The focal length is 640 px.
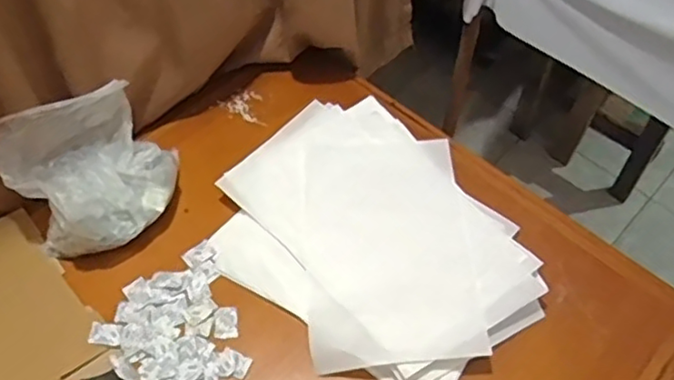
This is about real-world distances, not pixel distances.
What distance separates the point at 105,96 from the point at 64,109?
0.077 meters

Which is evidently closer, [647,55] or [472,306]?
[472,306]

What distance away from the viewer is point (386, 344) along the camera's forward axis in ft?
2.546

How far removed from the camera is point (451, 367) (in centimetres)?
75.6

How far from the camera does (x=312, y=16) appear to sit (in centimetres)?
94.2

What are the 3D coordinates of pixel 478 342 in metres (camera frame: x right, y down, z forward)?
(0.169, 0.182, 0.759)

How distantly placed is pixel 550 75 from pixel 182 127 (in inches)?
45.34

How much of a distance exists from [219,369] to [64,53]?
45.1 centimetres

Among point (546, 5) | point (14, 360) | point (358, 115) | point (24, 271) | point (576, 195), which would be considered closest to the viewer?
point (14, 360)

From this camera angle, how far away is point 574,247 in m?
0.884

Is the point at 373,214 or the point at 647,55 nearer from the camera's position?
the point at 373,214

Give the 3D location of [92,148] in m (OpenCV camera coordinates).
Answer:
(-0.329, -0.055, 0.867)

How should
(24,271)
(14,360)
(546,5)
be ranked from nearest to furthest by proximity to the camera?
(14,360) → (24,271) → (546,5)

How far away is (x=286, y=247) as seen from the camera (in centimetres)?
86.2

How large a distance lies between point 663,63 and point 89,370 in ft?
3.179

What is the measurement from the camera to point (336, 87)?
1083 mm

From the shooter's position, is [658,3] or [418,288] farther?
[658,3]

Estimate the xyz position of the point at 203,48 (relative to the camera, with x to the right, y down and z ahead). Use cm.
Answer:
(-19.5, -20.5, 93.8)

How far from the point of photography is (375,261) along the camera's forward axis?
0.852m

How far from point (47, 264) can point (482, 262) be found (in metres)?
0.583

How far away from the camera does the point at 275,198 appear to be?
0.897 m

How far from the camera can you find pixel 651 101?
110.3cm

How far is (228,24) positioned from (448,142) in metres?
0.367
